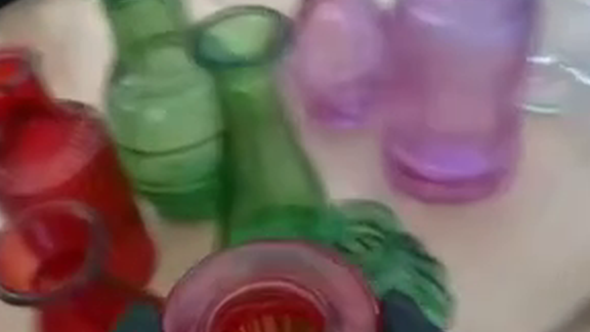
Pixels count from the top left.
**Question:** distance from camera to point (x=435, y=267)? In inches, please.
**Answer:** Depth: 9.8in.

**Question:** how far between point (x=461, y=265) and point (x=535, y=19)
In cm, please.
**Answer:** About 11.1cm, straight-line.

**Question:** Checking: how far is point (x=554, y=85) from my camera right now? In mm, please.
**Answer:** Approximately 397mm.

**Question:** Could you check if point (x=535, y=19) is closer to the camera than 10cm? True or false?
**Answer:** False

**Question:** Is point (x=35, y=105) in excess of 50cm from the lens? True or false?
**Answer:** False

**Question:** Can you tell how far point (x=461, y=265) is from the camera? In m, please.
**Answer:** About 0.318m from the camera.

